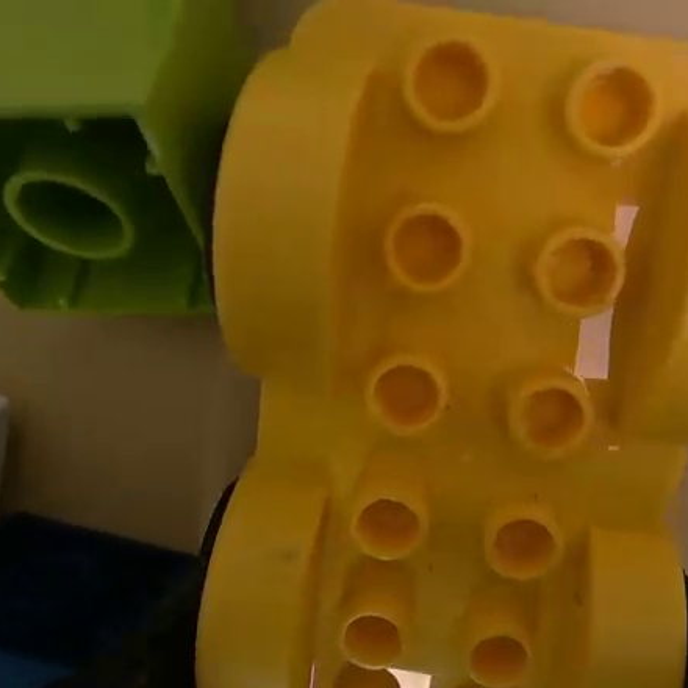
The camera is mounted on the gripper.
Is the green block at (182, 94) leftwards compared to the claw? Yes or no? Yes
